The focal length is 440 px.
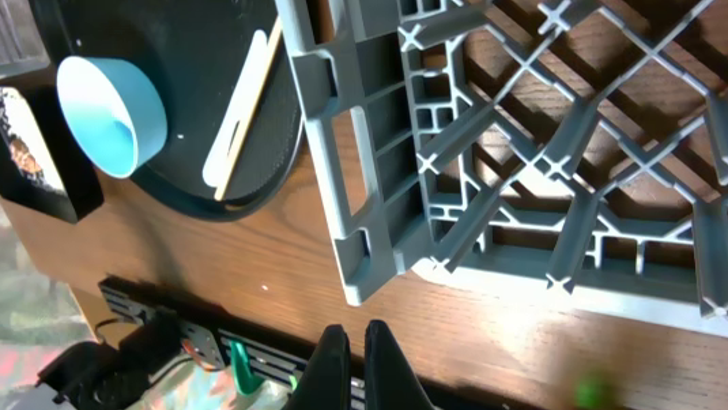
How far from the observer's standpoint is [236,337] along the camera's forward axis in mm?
529

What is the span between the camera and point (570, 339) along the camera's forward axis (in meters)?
0.307

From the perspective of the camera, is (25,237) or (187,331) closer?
(187,331)

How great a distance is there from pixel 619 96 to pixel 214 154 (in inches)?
12.89

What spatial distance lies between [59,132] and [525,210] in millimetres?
554

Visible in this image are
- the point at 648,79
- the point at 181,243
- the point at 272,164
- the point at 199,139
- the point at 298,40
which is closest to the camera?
the point at 298,40

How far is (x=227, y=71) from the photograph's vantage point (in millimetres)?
359

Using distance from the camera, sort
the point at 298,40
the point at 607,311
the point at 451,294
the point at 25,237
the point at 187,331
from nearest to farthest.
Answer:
the point at 298,40 → the point at 607,311 → the point at 451,294 → the point at 187,331 → the point at 25,237

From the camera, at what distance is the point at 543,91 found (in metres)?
0.243

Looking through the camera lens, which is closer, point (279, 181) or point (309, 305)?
point (279, 181)

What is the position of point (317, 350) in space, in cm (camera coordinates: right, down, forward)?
(-0.9, 2.8, 8.5)

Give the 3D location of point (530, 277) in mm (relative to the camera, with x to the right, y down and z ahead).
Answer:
(99, 43, 264)

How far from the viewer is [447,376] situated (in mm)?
390

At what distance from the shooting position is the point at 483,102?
9.85 inches

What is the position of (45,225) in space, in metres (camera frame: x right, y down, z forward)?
(-0.569, 0.036, 0.775)

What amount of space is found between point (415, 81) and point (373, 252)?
10.5 centimetres

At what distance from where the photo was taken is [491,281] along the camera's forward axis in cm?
27.9

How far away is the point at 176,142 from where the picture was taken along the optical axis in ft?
1.452

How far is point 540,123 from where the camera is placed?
0.252 metres

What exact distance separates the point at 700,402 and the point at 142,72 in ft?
1.669

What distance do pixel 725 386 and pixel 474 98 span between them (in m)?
0.226

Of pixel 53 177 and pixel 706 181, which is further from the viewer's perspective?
pixel 53 177

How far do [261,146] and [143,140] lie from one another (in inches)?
4.88
